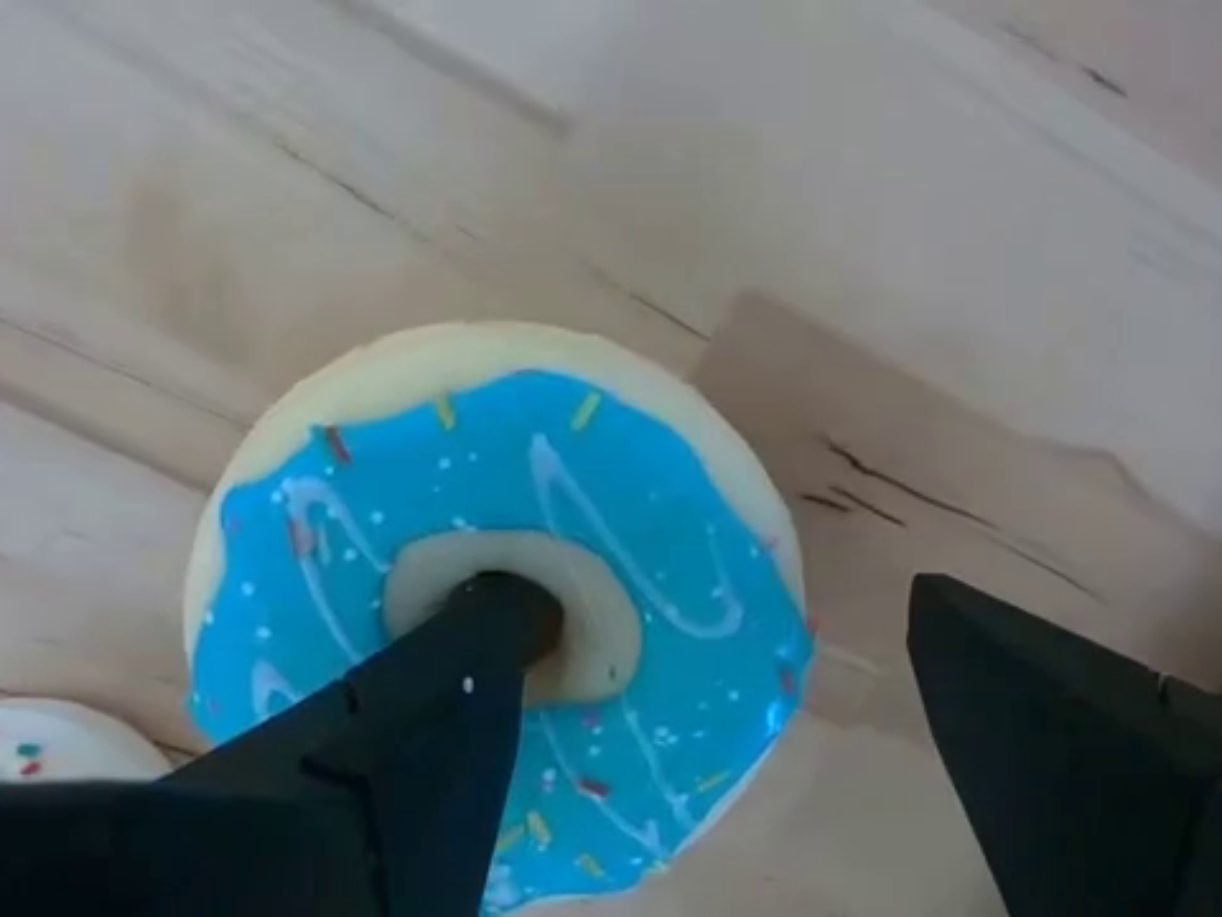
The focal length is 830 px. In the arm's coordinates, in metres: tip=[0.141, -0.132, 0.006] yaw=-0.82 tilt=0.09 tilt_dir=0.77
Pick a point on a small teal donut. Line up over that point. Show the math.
Small teal donut: at (523, 454)
Spot straight below the gripper: (721, 609)
Error right in the image ≈ -0.023 m
Error up in the image ≈ 0.023 m
Image right, in the arm's axes = (cos(yaw), sin(yaw)) = (cos(-0.82), sin(-0.82)) = (0.682, -0.731)
Image up, in the arm's axes = (-sin(yaw), cos(yaw)) = (0.731, 0.682)
Move = error right * image right + error up * image up = -0.023 * (0.682, -0.731) + 0.023 * (0.731, 0.682) = (0.001, 0.032) m
Target = tip + move = (0.141, -0.132) + (0.001, 0.032) = (0.142, -0.100) m
Length of the move = sqrt(0.001^2 + 0.032^2) = 0.032 m
Lined up to begin with (within 0.02 m)? 0.032 >= 0.02, so no
